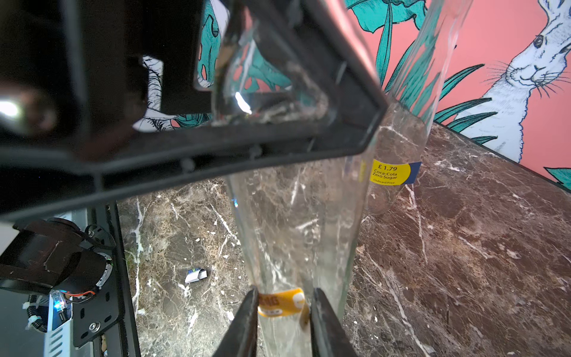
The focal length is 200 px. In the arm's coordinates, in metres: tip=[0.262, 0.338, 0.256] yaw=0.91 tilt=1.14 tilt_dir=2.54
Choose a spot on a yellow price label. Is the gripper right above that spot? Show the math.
Yellow price label: pixel (387, 175)
Where the gripper would land: (302, 335)
Error right in the picture: about 0.128 m
Error up in the picture: about 0.161 m
Picture right, in the arm's axes = (cos(yaw), sin(yaw)) = (cos(0.91), sin(0.91)) = (0.614, 0.790)
Picture up, in the arm's axes = (-sin(yaw), cos(yaw)) = (-0.790, 0.614)
Move = error right * picture right + error up * picture up = 0.128 * (0.614, 0.790) + 0.161 * (-0.790, 0.614) = (-0.049, 0.200) m
Goal = tip + move = (0.262, 0.338) + (-0.049, 0.200) = (0.213, 0.538) m
Distance to move = sqrt((-0.049)^2 + 0.200^2) = 0.206 m
Lined up (within 0.02 m)? 0.206 >= 0.02, so no
